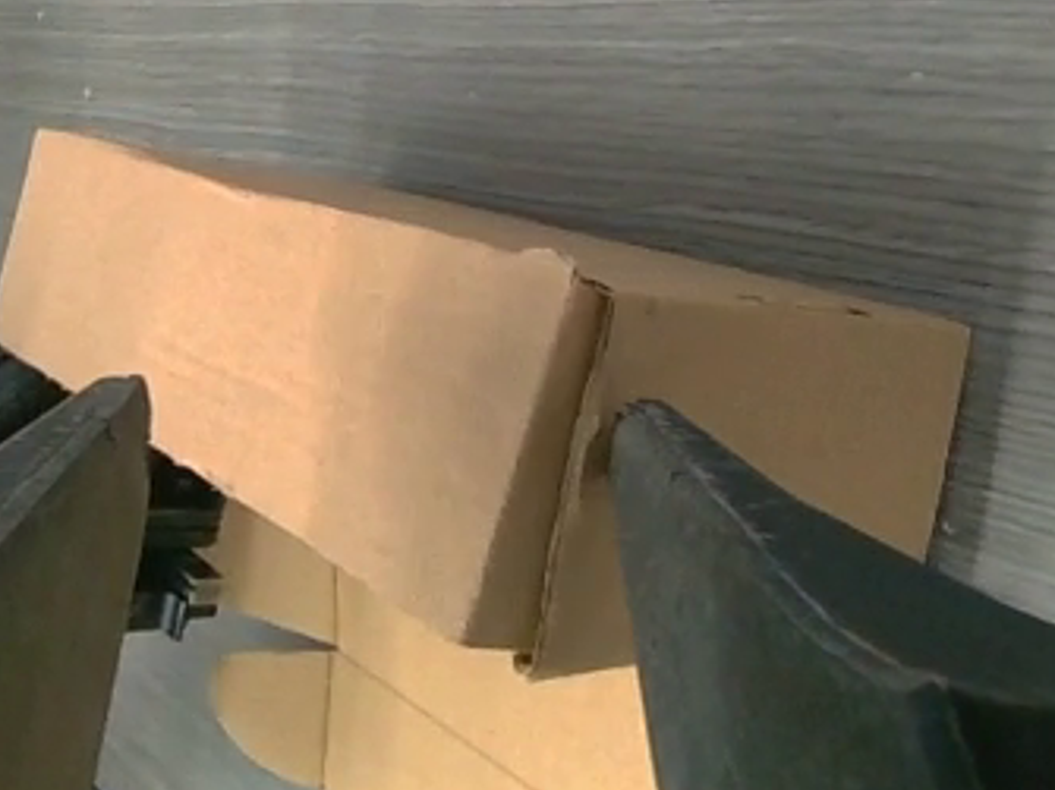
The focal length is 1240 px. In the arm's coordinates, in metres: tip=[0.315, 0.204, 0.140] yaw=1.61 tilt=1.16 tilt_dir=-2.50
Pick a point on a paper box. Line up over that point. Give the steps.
Paper box: pixel (398, 372)
Spot straight below the gripper: (473, 402)
Gap right in the picture ≈ -0.017 m
Gap up in the picture ≈ 0.003 m
Picture right, in the arm's axes = (cos(yaw), sin(yaw)) = (cos(1.61), sin(1.61)) = (-0.039, 0.999)
Picture up, in the arm's axes = (-sin(yaw), cos(yaw)) = (-0.999, -0.039)
Move = gap right × picture right + gap up × picture up = -0.017 × (-0.039, 0.999) + 0.003 × (-0.999, -0.039) = (-0.002, -0.017) m
Goal = tip + move = (0.315, 0.204) + (-0.002, -0.017) = (0.313, 0.187) m
Distance to move = √((-0.002)² + (-0.017)²) = 0.017 m
Lined up already (within 0.02 m)? 0.017 < 0.02, so yes
